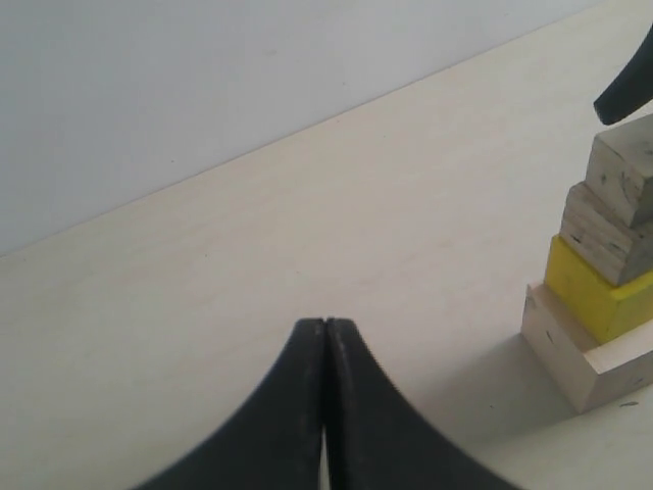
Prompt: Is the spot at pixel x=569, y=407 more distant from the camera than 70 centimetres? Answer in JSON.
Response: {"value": false}

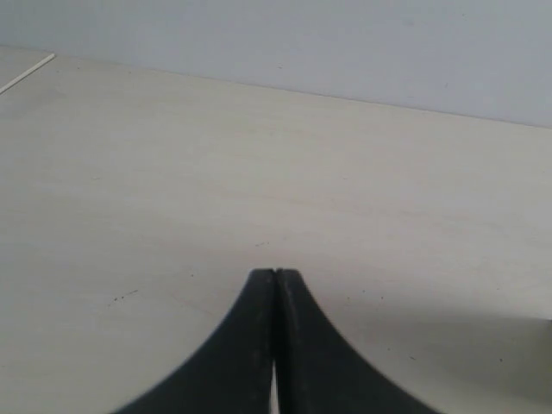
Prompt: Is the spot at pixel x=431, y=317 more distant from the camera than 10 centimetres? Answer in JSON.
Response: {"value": true}

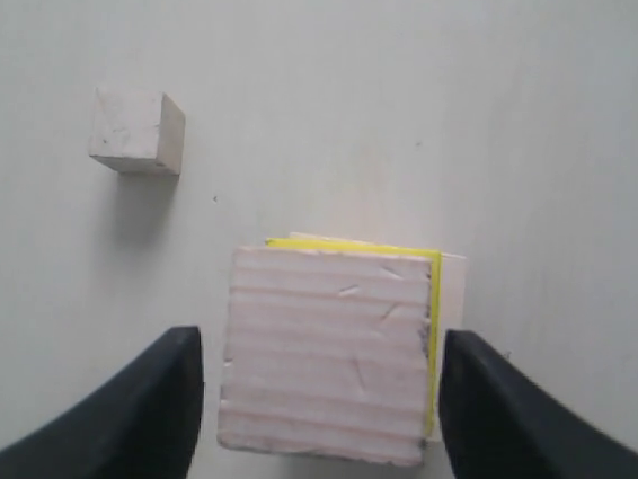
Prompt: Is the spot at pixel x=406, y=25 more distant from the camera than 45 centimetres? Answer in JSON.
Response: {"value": false}

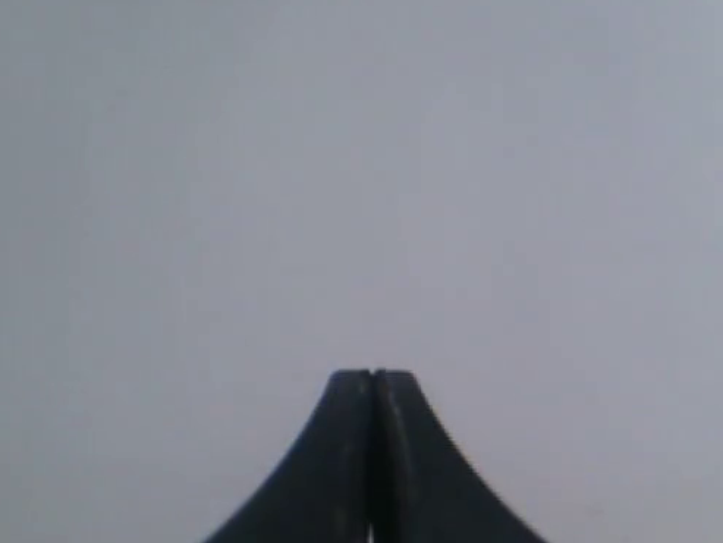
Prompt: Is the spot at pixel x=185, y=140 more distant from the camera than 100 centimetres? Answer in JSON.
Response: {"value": false}

